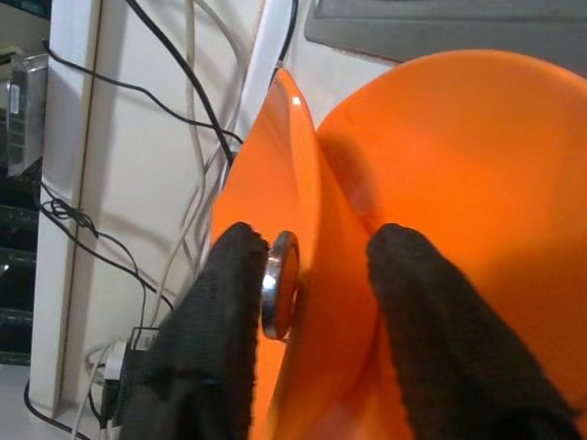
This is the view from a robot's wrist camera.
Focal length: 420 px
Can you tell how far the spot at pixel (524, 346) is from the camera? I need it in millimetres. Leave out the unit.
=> 65
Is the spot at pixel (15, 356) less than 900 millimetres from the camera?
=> Yes.
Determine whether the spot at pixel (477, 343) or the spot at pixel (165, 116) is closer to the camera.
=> spot at pixel (477, 343)
